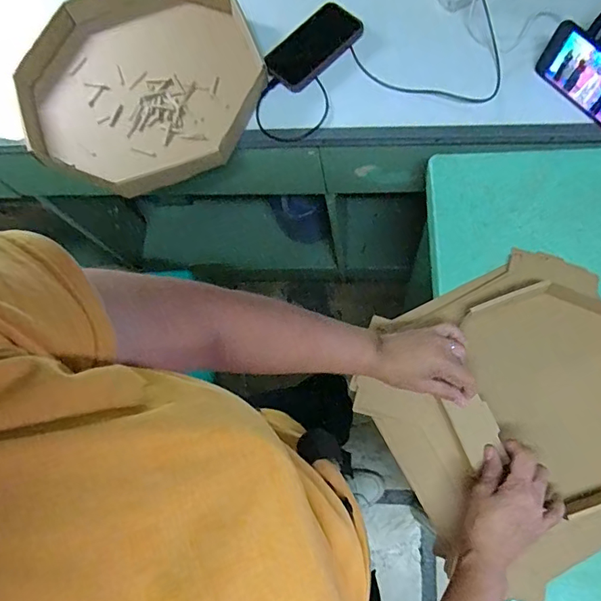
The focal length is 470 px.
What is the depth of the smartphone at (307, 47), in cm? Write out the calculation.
Opposite edges: (264, 91), (352, 14)
Physical span parallel to the image plane ≈ 17.8 cm
Apparent span = √((352 - 264)² + (91 - 14)²) = 117 px
Depth = focal length · physical span / apparent span = 470 · 17.8 / 117 = 71.5 cm
